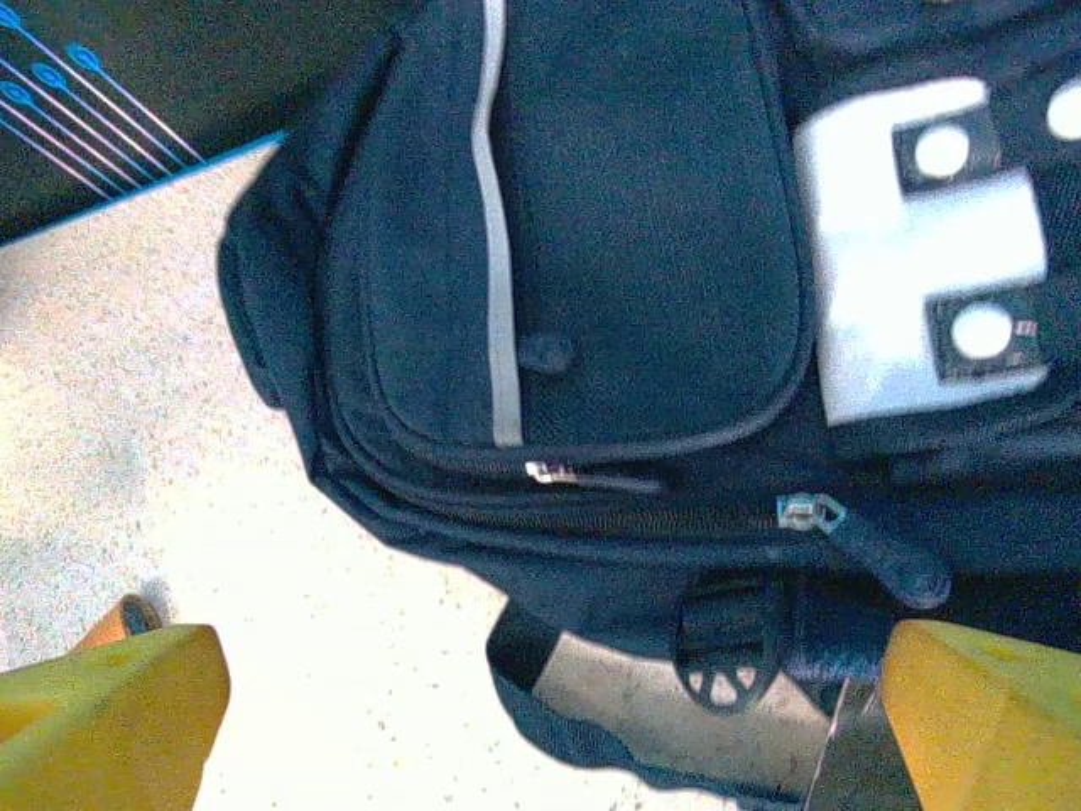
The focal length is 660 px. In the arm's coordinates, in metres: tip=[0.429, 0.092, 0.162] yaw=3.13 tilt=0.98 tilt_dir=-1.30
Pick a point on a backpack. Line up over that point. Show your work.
Backpack: pixel (625, 254)
Spot straight below the gripper: (700, 696)
Error right in the image ≈ -0.006 m
Error up in the image ≈ 0.136 m
Image right, in the arm's axes = (cos(yaw), sin(yaw)) = (cos(3.13), sin(3.13)) = (-1.000, 0.012)
Image up, in the arm's axes = (-sin(yaw), cos(yaw)) = (-0.012, -1.000)
Move = error right × image right + error up × image up = -0.006 × (-1.000, 0.012) + 0.136 × (-0.012, -1.000) = (0.004, -0.136) m
Goal = tip + move = (0.429, 0.092) + (0.004, -0.136) = (0.433, -0.044) m
Length of the move = √(0.004² + (-0.136)²) = 0.136 m
Lined up before the move (within 0.02 m)? 0.136 ≥ 0.02, so no
